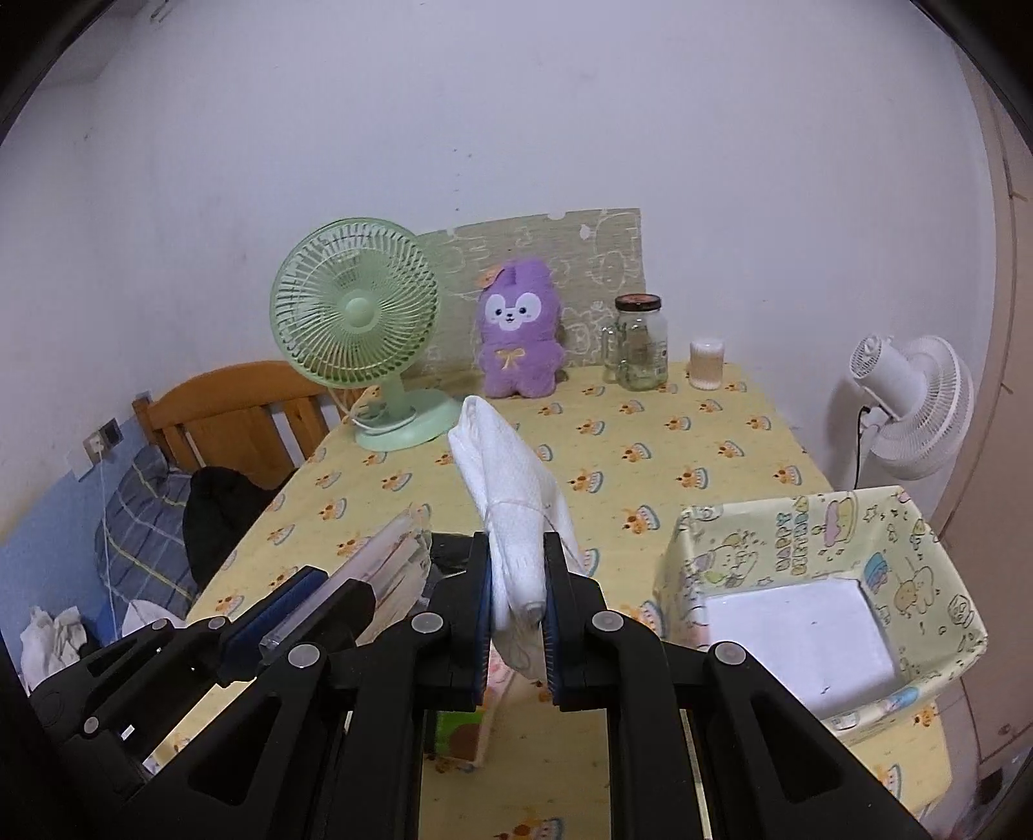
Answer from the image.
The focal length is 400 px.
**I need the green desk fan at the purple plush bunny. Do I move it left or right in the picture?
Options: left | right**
right

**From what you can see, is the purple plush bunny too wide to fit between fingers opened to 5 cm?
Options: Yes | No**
Yes

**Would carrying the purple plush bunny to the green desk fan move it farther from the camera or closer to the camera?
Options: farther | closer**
closer

